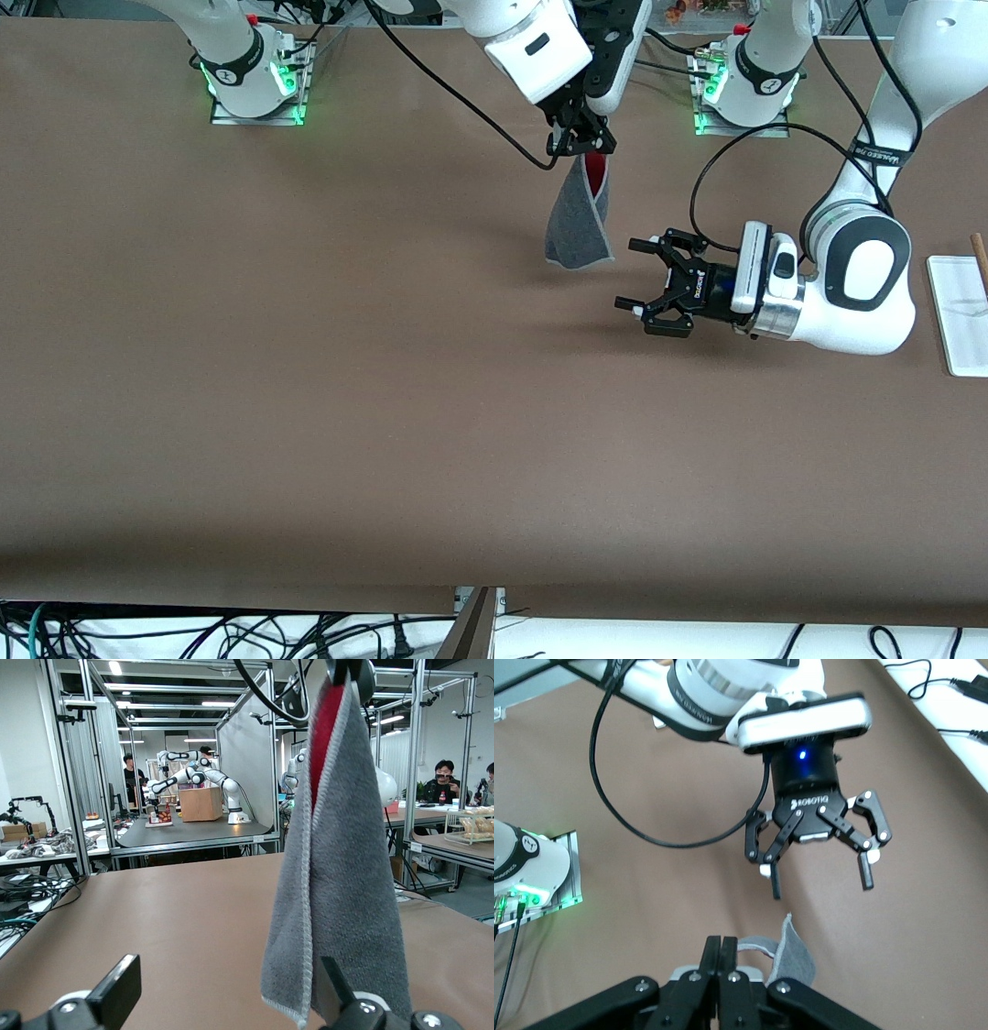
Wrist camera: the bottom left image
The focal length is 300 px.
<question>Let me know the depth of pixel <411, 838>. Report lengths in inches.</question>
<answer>68.9</answer>
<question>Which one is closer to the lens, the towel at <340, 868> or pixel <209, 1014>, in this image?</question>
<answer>towel at <340, 868></answer>
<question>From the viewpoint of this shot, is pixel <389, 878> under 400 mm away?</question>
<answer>Yes</answer>
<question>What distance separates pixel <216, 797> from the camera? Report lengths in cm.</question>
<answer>308.8</answer>
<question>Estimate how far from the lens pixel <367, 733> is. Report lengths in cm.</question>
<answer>16.7</answer>
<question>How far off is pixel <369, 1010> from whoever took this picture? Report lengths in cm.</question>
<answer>10.1</answer>
